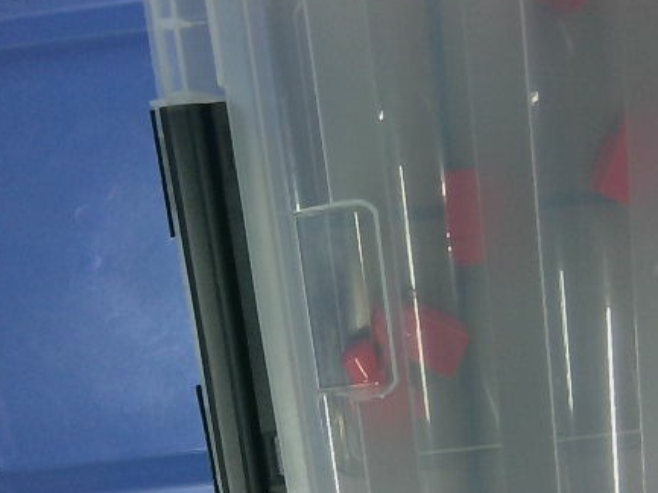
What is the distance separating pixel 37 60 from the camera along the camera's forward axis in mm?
447

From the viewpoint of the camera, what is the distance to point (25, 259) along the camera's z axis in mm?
469

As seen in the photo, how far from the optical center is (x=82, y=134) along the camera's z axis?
45.3cm

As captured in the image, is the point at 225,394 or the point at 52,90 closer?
the point at 225,394

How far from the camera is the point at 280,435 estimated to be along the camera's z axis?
297 mm

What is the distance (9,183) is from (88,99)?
7.5cm

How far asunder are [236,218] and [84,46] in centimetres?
21.8

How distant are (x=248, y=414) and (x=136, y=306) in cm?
19.5

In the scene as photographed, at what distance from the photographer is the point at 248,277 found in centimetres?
29.1

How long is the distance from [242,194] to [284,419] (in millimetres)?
95

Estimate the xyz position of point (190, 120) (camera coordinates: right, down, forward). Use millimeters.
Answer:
(-53, -48, 279)

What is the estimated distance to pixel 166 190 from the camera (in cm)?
29.6

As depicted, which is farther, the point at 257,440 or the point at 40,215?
the point at 40,215

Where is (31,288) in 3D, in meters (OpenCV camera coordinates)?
(-0.194, 0.028, 0.472)

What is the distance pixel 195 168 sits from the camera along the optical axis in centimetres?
28.2

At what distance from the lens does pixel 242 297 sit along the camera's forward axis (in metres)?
0.291

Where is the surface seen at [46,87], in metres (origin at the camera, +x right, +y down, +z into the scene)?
(-0.173, -0.097, 0.449)

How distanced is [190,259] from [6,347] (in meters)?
0.257

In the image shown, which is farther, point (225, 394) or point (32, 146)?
point (32, 146)

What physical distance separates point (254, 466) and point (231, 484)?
0.012 m

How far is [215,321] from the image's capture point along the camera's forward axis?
29.1 centimetres
